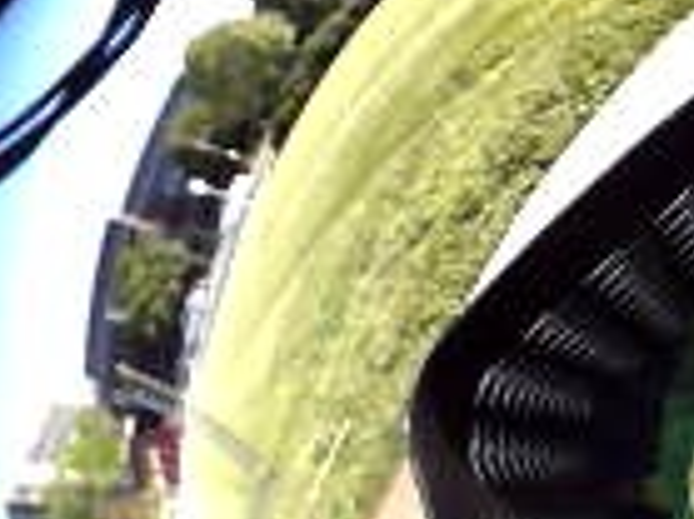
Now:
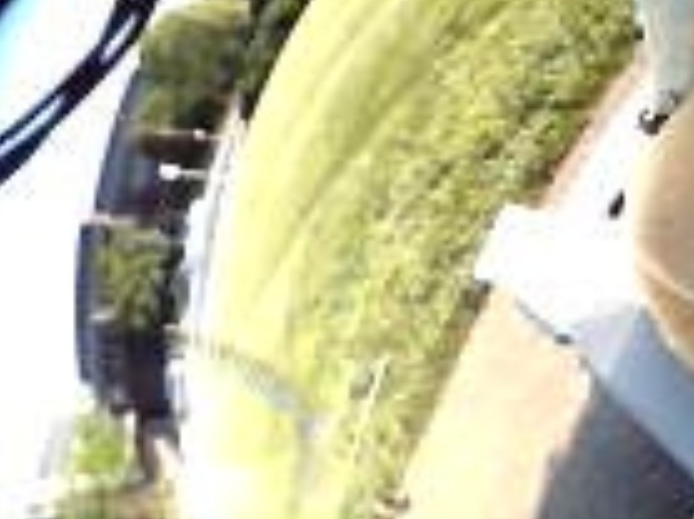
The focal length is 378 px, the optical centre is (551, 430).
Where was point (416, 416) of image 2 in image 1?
[369, 495]
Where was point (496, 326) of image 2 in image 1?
hidden
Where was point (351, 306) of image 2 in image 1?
[326, 363]
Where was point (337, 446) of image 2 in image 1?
[296, 508]
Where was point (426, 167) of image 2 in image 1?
[408, 224]
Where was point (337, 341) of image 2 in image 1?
[310, 397]
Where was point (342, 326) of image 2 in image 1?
[316, 382]
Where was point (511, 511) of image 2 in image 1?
out of view
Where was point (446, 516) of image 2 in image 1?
out of view
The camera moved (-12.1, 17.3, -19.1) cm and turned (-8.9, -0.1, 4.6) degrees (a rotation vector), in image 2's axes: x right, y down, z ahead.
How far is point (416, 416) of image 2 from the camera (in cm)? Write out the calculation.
Match in image 1: (369, 495)
Lens distortion: too large to triangulate
Estimated depth ≈ 177.1 cm
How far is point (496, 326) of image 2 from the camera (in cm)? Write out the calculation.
Match in image 1: hidden, so can't triangulate
Estimated depth ≈ 141.0 cm
